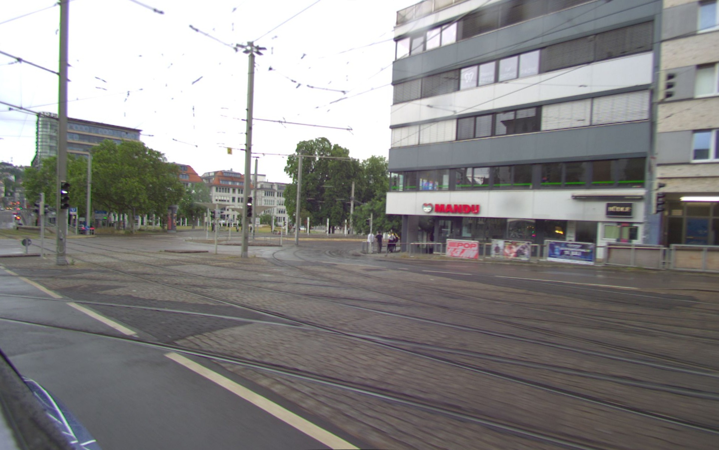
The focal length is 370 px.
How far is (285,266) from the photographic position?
14.9 meters

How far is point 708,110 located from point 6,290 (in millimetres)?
25002

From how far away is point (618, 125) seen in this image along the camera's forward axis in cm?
1800

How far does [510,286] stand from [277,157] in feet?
50.0

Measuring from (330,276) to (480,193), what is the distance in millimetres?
14272

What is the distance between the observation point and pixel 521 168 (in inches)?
1026

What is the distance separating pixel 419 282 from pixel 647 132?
1493cm

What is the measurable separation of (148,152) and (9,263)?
50837 millimetres

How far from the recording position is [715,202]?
1990 cm

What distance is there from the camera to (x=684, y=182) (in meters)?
16.4

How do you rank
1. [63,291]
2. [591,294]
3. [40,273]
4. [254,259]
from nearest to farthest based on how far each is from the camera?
1. [591,294]
2. [63,291]
3. [40,273]
4. [254,259]

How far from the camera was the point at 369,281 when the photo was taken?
10.3 m

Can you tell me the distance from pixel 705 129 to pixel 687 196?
501 cm

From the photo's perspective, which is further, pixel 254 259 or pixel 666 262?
pixel 254 259

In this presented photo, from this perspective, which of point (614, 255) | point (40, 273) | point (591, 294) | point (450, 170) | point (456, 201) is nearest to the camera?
point (591, 294)

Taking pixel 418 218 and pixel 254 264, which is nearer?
pixel 254 264

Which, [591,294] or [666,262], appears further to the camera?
[666,262]

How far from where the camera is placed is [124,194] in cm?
5519

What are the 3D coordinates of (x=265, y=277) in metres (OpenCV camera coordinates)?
(-2.57, 1.53, 10.91)

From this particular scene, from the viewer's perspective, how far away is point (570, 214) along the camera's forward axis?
759 inches

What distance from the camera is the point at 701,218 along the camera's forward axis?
66.3 ft

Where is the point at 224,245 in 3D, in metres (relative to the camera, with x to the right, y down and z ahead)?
(-14.82, 2.40, 42.83)

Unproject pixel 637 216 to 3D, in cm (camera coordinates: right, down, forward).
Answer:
(1325, -33, 1747)
